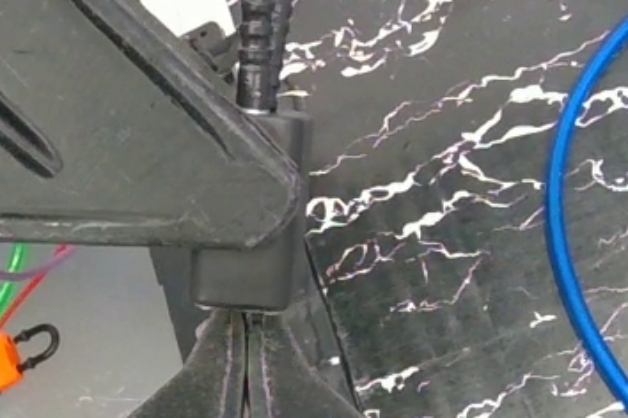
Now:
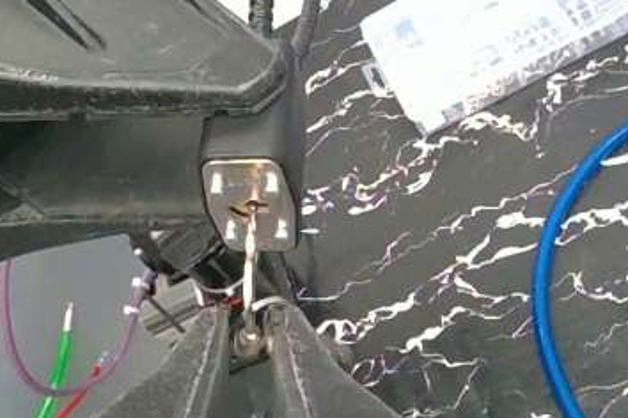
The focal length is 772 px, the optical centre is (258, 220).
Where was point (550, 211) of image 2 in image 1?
[572, 88]
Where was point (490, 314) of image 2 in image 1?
[497, 201]
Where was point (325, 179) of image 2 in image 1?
[315, 33]
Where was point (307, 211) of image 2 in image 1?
[295, 70]
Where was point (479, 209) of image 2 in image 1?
[491, 79]
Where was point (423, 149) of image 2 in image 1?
[429, 2]
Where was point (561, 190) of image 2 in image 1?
[587, 62]
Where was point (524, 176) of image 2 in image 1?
[545, 42]
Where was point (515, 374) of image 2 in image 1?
[520, 270]
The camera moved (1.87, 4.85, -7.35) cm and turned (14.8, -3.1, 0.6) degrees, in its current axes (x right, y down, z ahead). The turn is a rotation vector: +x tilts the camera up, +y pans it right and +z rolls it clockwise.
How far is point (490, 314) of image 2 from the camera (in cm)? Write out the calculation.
In image 1: (497, 201)
Lens distortion: small
Without the rotation = (497, 201) rotated by (-14.8, 3.1, -0.6) degrees = (552, 402)
Parallax in y = 402 − 314 = 88 px
Pixels from centre = 402 − 220 = 182 px
Depth = (focal length × move down − pixels from centre × move ahead) ÷ parallax = (772 × 4.85 − 182 × (-7.35)) ÷ 88 = (3744.2 − (-1337.7)) ÷ 88 = 5081.9 ÷ 88 = 57.7 cm
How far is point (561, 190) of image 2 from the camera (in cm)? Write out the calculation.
In image 1: (587, 62)
Lens distortion: small
Without the rotation = (587, 62) rotated by (-14.8, 3.1, -0.6) degrees = (630, 259)
Parallax in x = 630 − 561 = 69 px
Pixels from centre = 630 − 258 = 372 px
Depth = (focal length × move right − pixels from centre × move ahead) ÷ parallax = (772 × 1.87 − 372 × (-7.35)) ÷ 69 = (1443.64 − (-2734.2)) ÷ 69 = 4177.84 ÷ 69 = 60.5 cm
